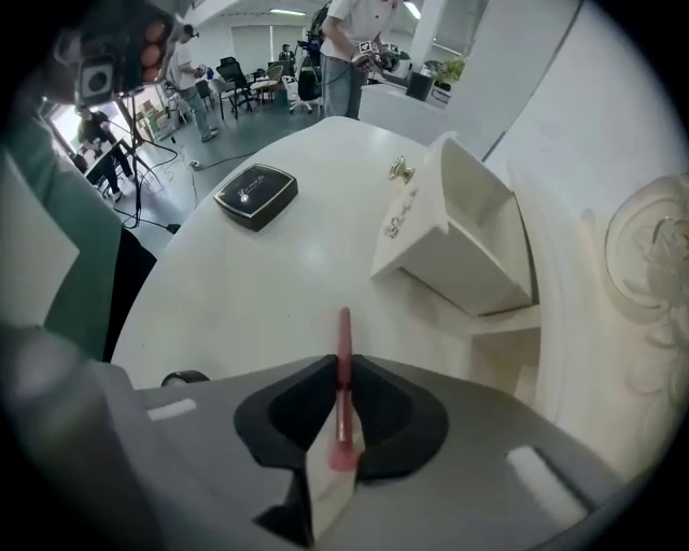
Question: From where this photo was taken, how far away is the spot at (303, 322)? I need it in centimeters. Round it.
Answer: about 10 cm

Question: Please compare the spot at (223, 265) and the spot at (370, 149) and say which is nearer to the camera.
Answer: the spot at (223, 265)

Question: Could you figure out which of the spot at (243, 264) and the spot at (303, 160) is farther away?
Answer: the spot at (303, 160)

Question: Find the depth of the spot at (236, 153). I need it in centimeters. Round it.
Answer: about 126 cm

Question: Along the viewing direction, how far away is the spot at (346, 149)? I need it in centimeters. Round it.
Answer: about 19 cm

Question: How far is the spot at (370, 149) away from the spot at (346, 149)? I need it in centimeters. Round it.
Answer: about 4 cm

